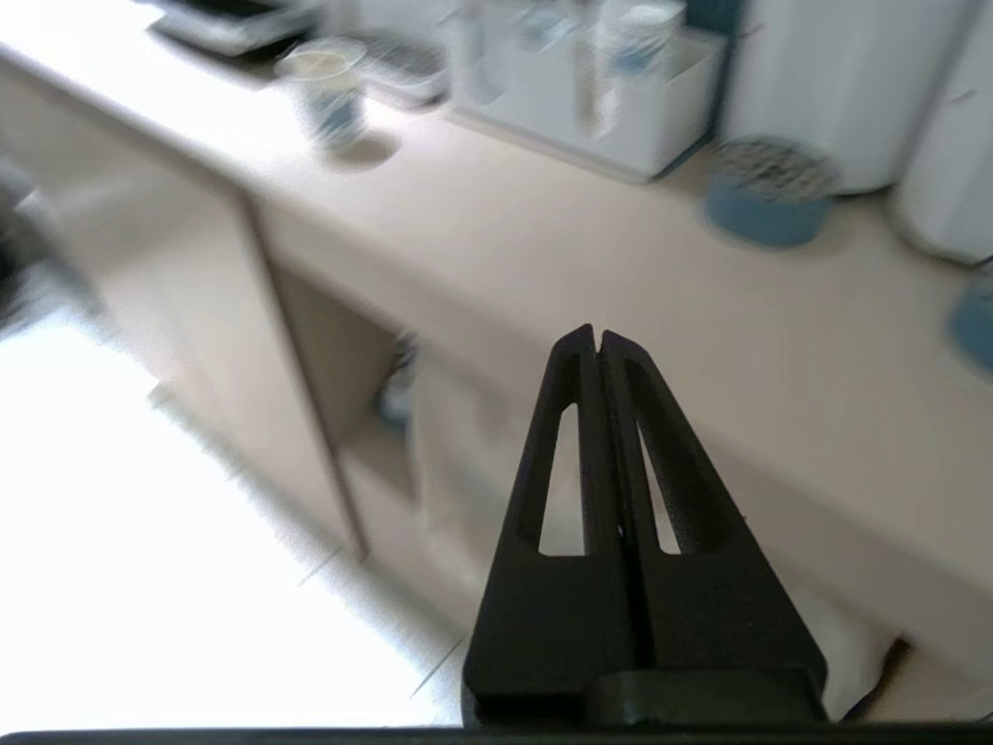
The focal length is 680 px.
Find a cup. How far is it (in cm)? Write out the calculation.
Location: (320, 68)
Edge pixels: (320, 146), (321, 39)
Size in pixels = sqrt((321 - 320)**2 + (146 - 39)**2) = 107 px
Physical size ~ 11.2 cm
Distance = focal length * physical size / size in pixels = 680 * 11.2 / 107 = 71.2 cm
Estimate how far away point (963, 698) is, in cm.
49.2
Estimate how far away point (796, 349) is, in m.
0.535
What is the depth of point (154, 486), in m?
1.440
